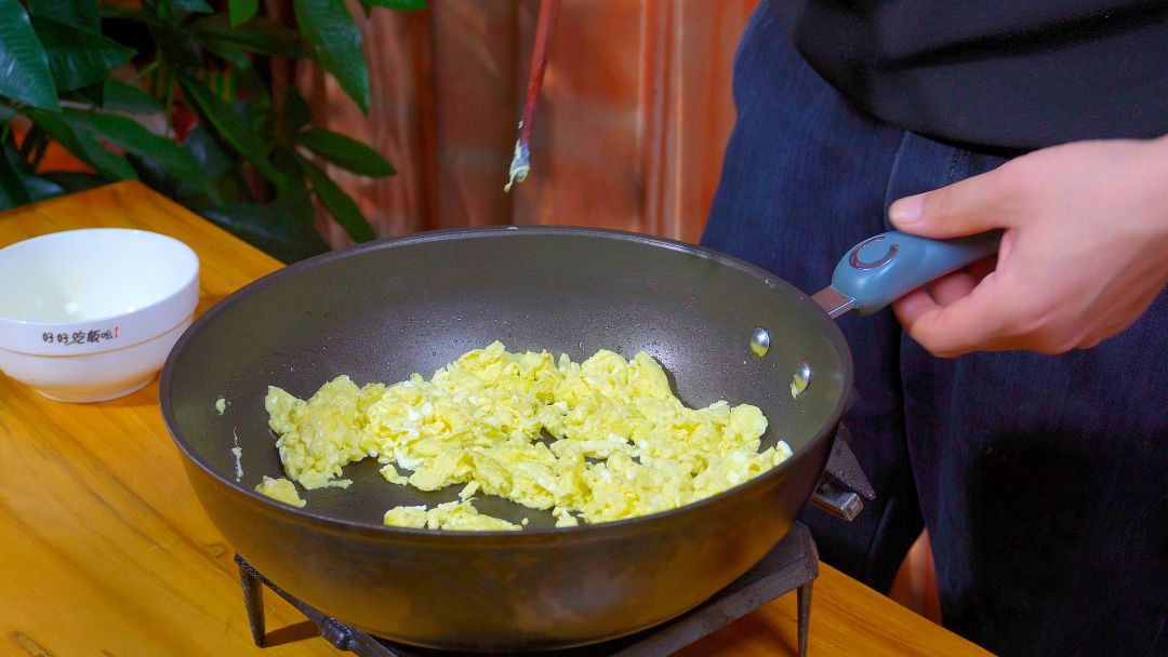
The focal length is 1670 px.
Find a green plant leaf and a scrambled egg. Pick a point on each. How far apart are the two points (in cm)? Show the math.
Green plant leaf: at (136, 142), depth ~ 112.1 cm
Scrambled egg: at (507, 431), depth ~ 78.0 cm
Gap across the image ~ 31.7 cm
Depth gap = 112.1 - 78.0 = 34.1 cm
Distance = sqrt(gap across the image**2 + depth gap**2) = sqrt(31.7**2 + 34.1**2) = 46.6 cm
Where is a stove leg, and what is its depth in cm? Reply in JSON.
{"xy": [253, 601], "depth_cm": 69.1}
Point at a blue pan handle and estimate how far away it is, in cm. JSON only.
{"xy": [903, 265], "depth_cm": 72.9}
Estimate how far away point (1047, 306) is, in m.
0.714
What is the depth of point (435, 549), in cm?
59.0
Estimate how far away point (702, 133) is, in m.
1.262
